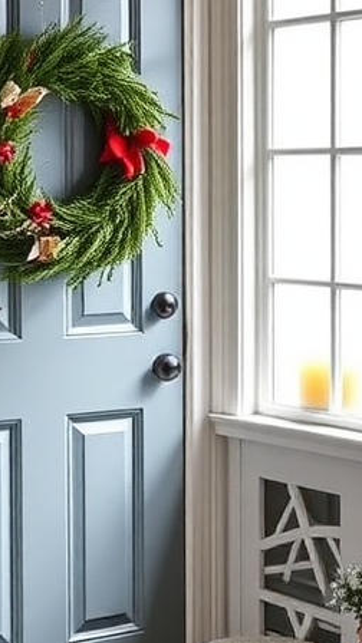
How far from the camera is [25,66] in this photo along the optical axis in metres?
3.64

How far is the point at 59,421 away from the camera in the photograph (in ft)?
12.7

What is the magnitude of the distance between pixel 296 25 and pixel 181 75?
316 millimetres

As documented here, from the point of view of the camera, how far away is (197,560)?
13.5 feet

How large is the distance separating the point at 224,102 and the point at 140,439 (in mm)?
886

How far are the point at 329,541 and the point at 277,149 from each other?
98 centimetres

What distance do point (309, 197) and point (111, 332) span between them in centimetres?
59

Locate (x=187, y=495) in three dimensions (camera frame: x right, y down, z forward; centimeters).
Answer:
(2, 45, 411)

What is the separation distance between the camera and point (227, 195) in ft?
13.4

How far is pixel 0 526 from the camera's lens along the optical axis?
3790mm

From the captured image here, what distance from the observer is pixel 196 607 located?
414cm

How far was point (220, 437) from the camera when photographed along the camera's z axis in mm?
4140

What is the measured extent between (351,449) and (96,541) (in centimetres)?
70

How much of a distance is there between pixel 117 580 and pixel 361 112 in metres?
1.30

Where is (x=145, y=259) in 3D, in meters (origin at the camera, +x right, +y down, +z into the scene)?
(-0.09, -0.16, 3.99)

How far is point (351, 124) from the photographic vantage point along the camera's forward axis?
3805mm

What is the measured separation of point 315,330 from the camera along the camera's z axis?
3.95 m

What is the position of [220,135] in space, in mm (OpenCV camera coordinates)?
(101, -476, 4079)
